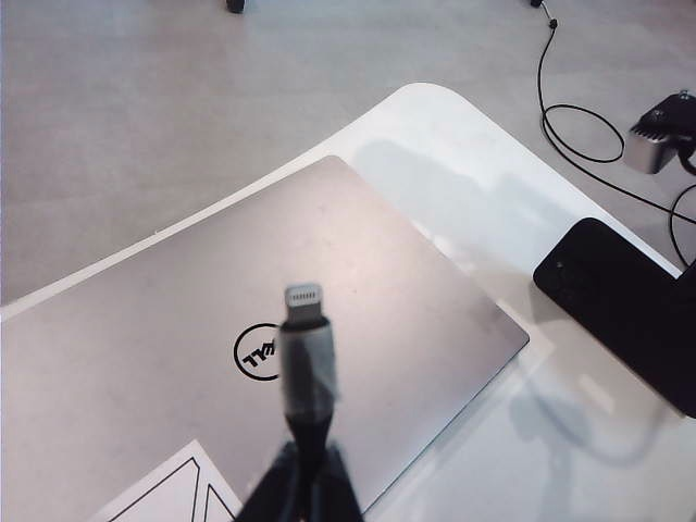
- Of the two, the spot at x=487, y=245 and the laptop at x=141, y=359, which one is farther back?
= spot at x=487, y=245
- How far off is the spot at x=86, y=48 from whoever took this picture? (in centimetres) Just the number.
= 148.9
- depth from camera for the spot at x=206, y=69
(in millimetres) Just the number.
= 1538
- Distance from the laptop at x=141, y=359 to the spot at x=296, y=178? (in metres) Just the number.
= 0.186
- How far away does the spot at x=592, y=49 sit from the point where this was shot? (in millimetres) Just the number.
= 2033
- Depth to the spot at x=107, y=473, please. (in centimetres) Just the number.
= 27.0
